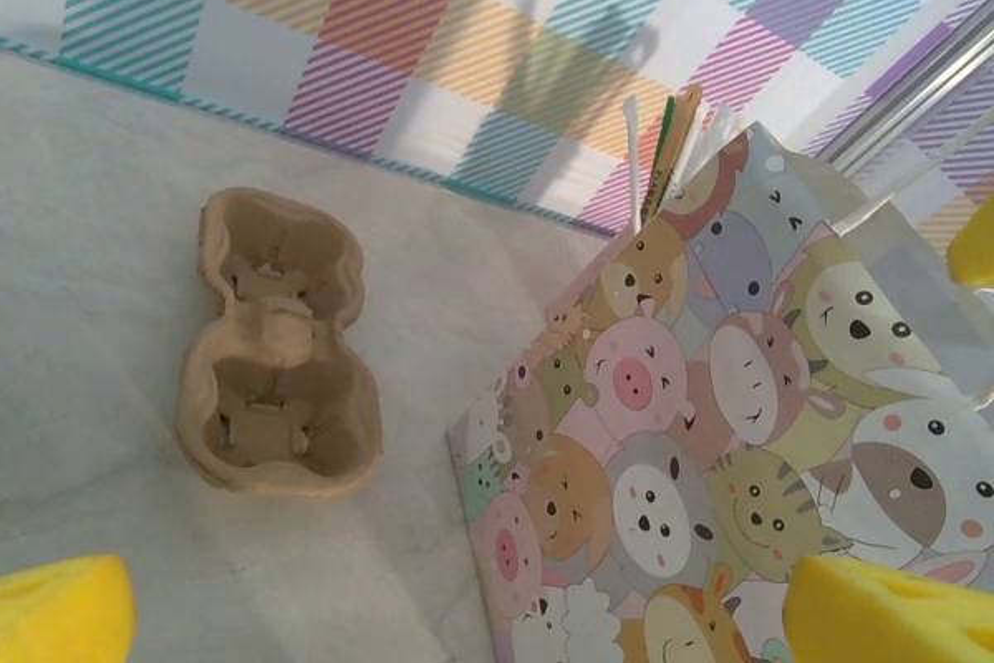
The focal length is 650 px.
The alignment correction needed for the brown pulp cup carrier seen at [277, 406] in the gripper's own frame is 104 millimeters left and 127 millimeters down.
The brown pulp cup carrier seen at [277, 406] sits 308 millimeters from the gripper's fingertips.
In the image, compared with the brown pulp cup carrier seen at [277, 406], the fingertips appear lower.
